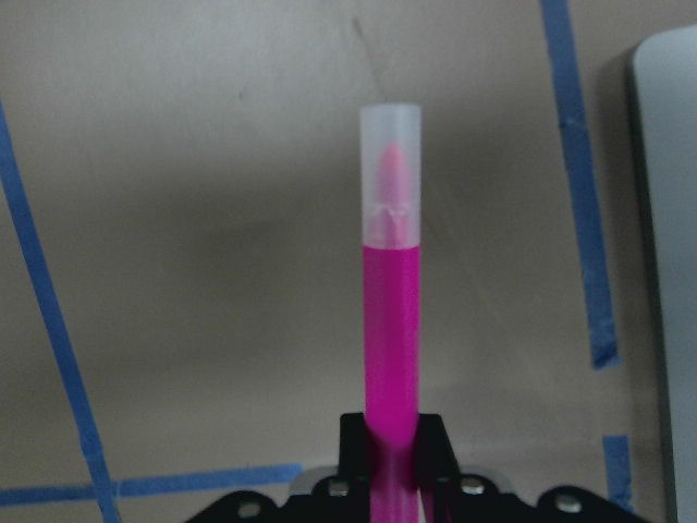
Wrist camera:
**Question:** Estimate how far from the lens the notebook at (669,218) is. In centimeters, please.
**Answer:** 19.1 centimetres.

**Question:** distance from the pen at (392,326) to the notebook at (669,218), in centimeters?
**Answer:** 12.7 centimetres.

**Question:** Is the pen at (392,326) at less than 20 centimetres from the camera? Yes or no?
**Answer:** Yes.

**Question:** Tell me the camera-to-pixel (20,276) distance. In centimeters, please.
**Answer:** 23.8 centimetres.

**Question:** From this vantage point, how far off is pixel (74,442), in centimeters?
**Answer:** 25.1 centimetres.

